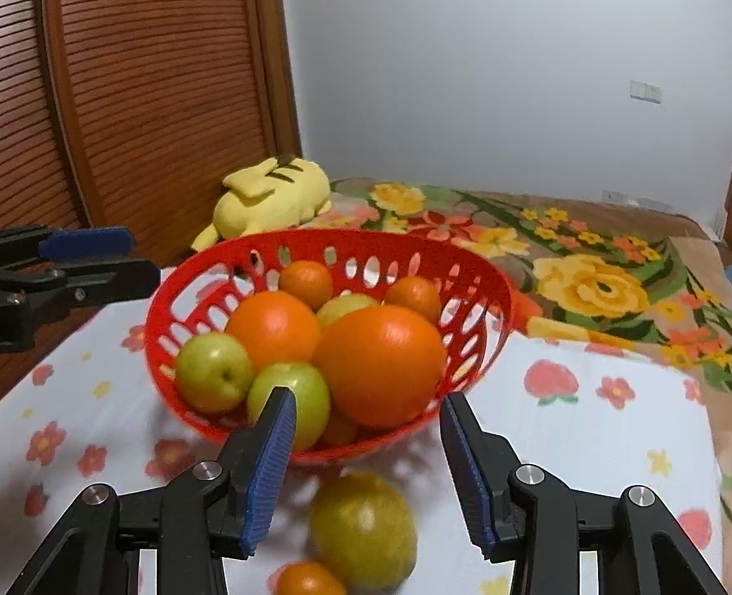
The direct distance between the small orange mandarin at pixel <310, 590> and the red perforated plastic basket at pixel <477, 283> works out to 226mm.
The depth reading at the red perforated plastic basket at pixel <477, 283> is 275mm.
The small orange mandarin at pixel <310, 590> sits 152mm from the camera.
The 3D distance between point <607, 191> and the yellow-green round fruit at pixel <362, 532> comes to 2093mm.
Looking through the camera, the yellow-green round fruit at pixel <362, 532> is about 162mm away.
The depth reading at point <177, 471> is 246mm.
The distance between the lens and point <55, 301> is 114mm.
